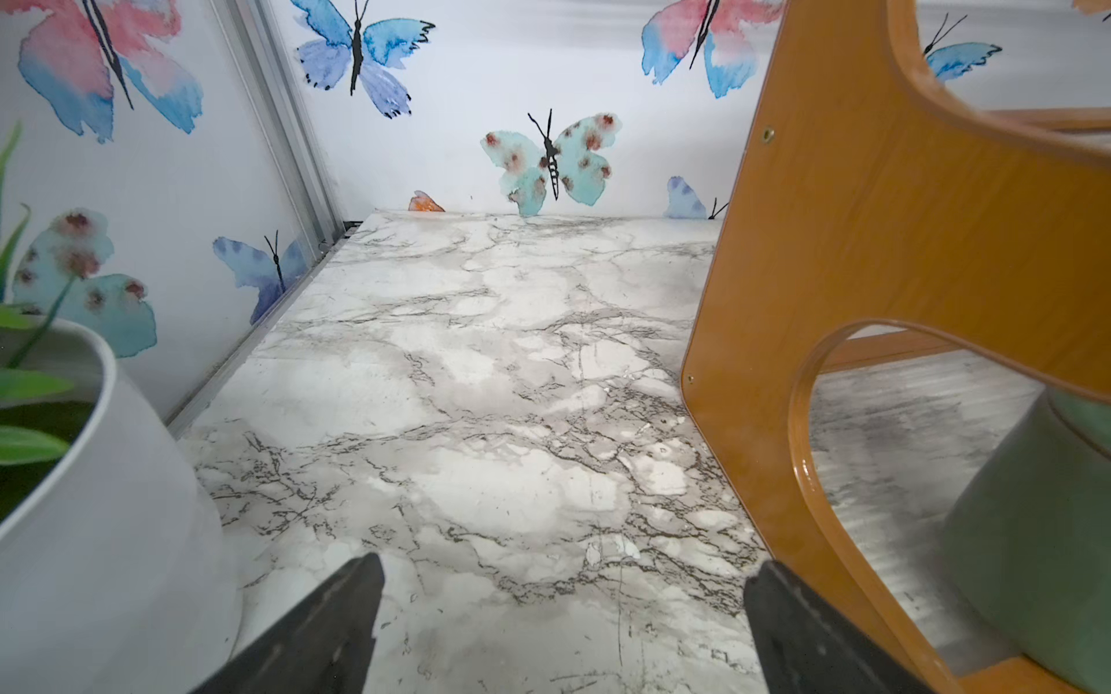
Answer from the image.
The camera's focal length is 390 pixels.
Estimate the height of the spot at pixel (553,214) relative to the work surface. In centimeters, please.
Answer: Its height is 0.0cm.
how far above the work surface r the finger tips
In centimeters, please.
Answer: I'd estimate 9.4cm.
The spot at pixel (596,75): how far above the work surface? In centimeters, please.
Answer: It's 13.1cm up.
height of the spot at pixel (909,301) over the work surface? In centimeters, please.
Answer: It's 13.2cm up.
